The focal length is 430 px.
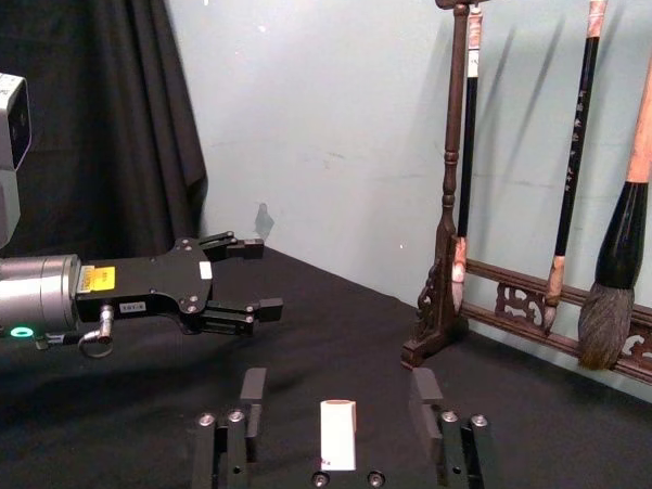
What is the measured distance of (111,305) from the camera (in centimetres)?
30.7

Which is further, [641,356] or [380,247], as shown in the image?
[380,247]

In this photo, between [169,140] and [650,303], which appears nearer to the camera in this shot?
[650,303]

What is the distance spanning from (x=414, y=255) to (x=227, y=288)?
10.87 inches

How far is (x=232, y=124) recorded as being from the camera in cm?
80.6

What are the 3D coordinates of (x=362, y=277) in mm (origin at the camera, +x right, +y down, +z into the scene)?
(53, 47, 616)

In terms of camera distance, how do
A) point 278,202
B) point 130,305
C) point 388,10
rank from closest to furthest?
point 130,305
point 388,10
point 278,202

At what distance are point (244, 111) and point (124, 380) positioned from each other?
51.2 centimetres

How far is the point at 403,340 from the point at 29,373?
39.4 centimetres

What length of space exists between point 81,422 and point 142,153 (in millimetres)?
631

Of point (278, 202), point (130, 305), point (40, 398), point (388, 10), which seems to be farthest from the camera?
point (278, 202)

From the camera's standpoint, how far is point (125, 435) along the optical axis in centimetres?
34.7

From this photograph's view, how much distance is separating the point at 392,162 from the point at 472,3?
21.2 cm

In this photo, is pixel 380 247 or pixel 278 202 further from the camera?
pixel 278 202

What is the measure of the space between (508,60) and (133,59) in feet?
2.38

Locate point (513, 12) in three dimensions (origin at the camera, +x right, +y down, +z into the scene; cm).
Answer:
(16.8, -20.8, 38.2)

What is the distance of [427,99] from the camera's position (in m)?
0.47

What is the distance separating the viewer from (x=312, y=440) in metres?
0.34

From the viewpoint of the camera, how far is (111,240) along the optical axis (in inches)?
35.83

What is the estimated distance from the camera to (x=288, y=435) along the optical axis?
344 mm

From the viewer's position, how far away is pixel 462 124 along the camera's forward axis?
392 mm

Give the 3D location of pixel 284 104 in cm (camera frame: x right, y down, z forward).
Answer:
(-6.5, -22.0, 67.2)

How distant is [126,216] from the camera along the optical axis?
90.6 centimetres
